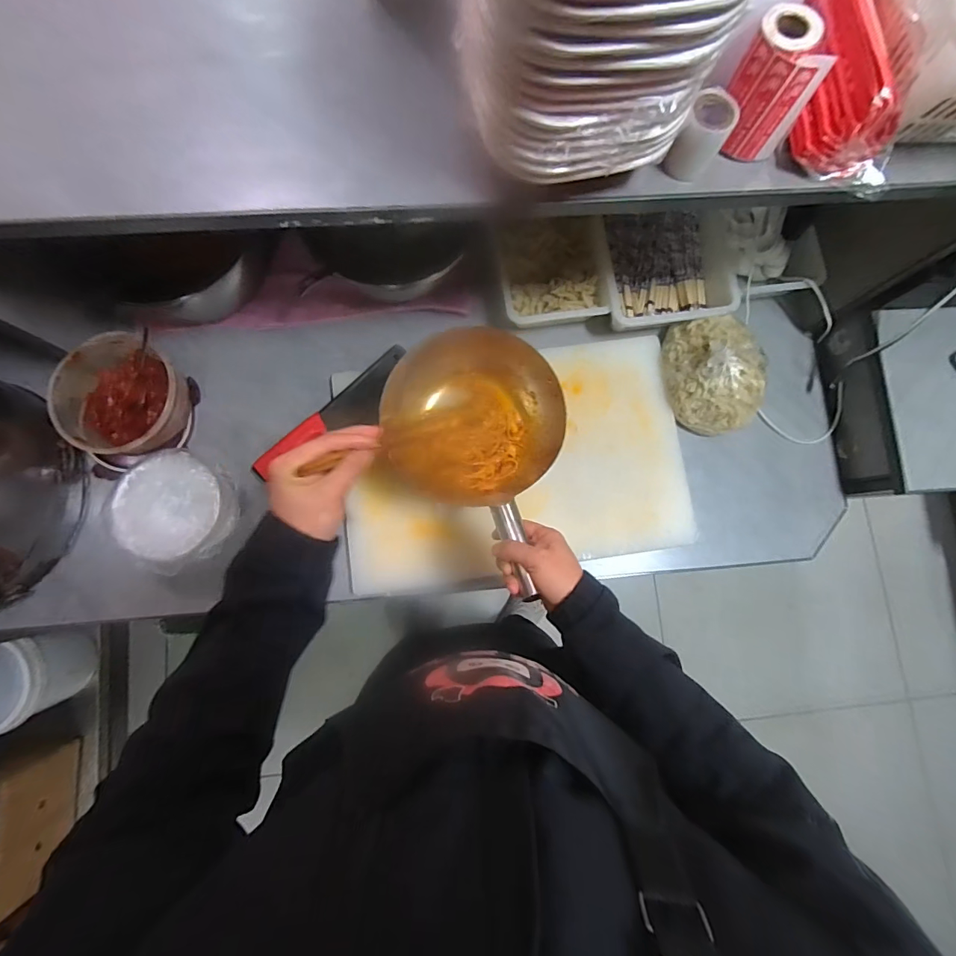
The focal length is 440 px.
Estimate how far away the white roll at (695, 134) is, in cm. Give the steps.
Opposite edges: (726, 92), (677, 181)
Real size: about 9.3 cm
Size in the image = sqrt((726 - 677)^2 + (181 - 92)^2) = 102 px
Distance from the camera = focal length * real size / size in the image = 440 * 9.3 / 102 = 40.1 cm
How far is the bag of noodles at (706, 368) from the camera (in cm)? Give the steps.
Opposite edges: (712, 316), (712, 436)
Real size: about 19.5 cm
Size in the image = 436 - 316 = 120 px
Distance from the camera = focal length * real size / size in the image = 440 * 19.5 / 120 = 71.5 cm
